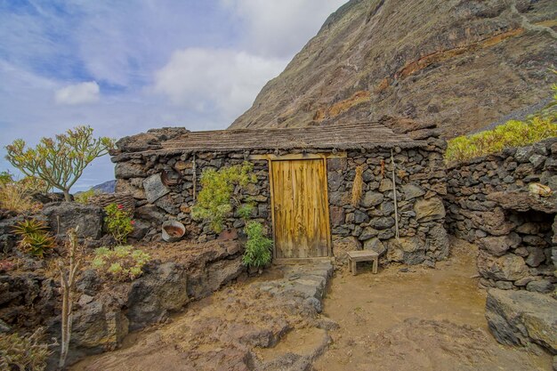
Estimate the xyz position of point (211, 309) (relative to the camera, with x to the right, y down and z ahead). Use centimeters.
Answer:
(-117, 215, 486)

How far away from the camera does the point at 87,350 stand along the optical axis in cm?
353

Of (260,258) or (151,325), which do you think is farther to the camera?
(260,258)

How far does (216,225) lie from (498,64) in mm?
19927

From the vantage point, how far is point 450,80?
18.6m

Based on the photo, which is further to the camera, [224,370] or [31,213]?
[31,213]

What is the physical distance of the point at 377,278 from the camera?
684 cm

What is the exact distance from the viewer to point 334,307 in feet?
17.6

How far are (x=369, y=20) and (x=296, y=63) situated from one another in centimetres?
1769

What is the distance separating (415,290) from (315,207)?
2968 millimetres

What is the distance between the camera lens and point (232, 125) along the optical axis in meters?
45.2

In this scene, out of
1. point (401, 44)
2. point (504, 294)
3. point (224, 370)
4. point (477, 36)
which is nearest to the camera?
point (224, 370)

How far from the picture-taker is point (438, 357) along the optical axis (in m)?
3.65

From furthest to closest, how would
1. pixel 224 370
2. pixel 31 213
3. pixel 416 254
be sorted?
pixel 416 254 > pixel 31 213 > pixel 224 370

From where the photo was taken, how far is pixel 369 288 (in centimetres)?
624

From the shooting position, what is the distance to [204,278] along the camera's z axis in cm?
547

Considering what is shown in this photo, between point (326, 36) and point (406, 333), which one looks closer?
point (406, 333)

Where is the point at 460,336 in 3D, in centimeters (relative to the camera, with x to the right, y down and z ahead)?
(267, 222, 409)

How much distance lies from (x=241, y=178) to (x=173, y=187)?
5.88 ft

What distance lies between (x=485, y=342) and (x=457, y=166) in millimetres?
5828

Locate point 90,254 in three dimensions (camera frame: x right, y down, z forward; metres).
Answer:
(-3.63, 1.32, 5.38)

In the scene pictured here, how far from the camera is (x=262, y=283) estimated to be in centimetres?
594

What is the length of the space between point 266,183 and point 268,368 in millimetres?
4567
